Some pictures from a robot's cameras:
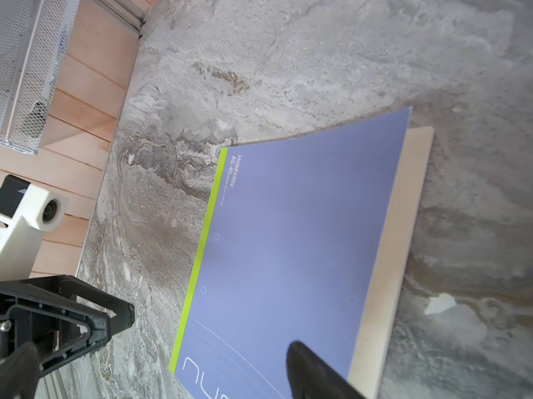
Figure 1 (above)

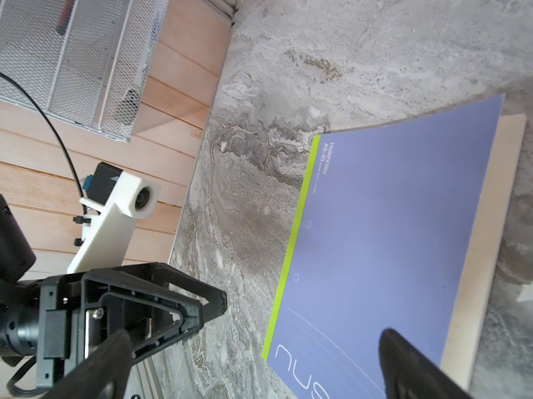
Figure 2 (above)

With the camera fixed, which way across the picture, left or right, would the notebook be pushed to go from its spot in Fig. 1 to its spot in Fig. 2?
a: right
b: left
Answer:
a
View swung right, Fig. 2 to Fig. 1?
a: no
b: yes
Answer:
b
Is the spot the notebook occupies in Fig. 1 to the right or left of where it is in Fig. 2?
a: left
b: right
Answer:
a
